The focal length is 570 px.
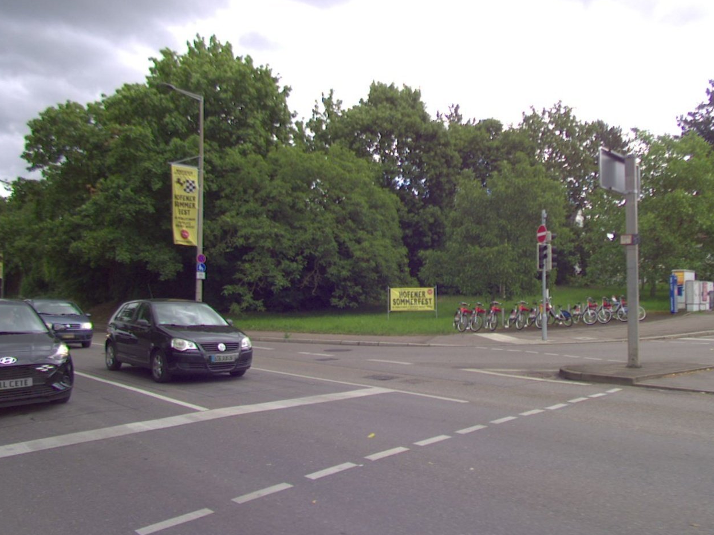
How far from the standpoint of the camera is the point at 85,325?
18327mm

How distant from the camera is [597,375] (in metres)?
10.2

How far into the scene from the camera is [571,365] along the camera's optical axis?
40.3ft

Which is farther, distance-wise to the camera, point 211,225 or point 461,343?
point 211,225

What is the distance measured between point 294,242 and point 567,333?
47.3ft

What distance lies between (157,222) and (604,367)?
91.8 ft

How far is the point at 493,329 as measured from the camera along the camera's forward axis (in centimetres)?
2187

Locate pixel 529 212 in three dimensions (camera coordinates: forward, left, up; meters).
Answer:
(25.99, -8.03, 2.49)

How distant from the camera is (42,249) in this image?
35069mm

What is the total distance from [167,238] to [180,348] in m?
22.6

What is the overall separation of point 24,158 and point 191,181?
17.7 meters

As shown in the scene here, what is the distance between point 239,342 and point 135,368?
8.94 feet

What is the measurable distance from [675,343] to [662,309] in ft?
39.9

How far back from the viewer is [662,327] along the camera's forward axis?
20398 millimetres

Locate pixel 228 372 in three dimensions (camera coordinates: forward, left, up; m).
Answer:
(10.98, 2.39, -1.93)

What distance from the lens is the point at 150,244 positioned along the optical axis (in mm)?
30551

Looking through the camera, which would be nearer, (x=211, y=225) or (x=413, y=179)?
(x=211, y=225)

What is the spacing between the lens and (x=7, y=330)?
26.7 feet

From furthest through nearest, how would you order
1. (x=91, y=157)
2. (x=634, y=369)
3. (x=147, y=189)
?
1. (x=91, y=157)
2. (x=147, y=189)
3. (x=634, y=369)

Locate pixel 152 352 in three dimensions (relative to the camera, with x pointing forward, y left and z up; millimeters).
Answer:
(10296, 3553, -1444)

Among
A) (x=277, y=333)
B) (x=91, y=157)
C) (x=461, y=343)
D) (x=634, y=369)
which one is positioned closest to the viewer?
(x=634, y=369)

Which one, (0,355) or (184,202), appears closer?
(0,355)

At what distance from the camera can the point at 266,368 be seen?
12281mm
